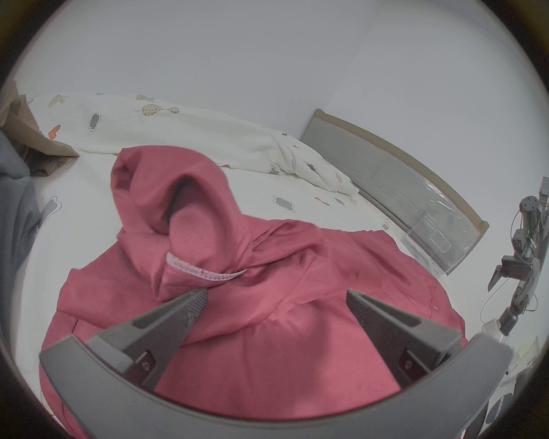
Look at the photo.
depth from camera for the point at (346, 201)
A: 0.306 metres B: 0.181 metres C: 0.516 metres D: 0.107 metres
C
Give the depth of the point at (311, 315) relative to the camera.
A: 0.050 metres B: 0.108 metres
B
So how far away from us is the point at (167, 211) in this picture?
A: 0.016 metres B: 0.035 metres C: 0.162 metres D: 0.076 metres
D
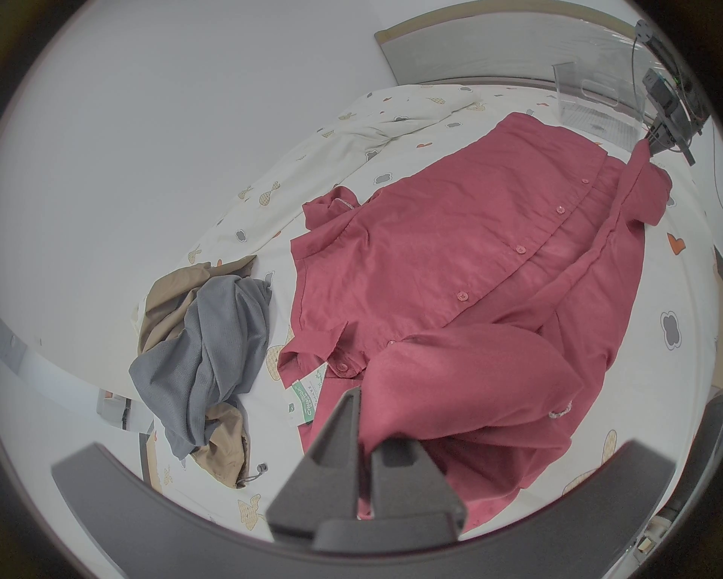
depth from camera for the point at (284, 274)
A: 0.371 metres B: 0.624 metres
A
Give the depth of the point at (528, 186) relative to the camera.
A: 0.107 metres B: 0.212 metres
B
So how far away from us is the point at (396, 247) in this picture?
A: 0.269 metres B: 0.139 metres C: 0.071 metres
A
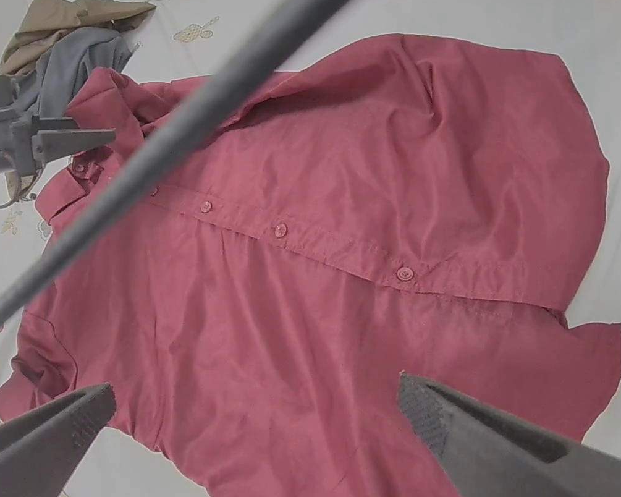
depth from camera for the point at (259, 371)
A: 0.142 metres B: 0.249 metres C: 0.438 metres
B
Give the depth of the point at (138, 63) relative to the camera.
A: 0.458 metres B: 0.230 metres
A
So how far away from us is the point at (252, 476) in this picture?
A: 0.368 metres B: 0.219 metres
B
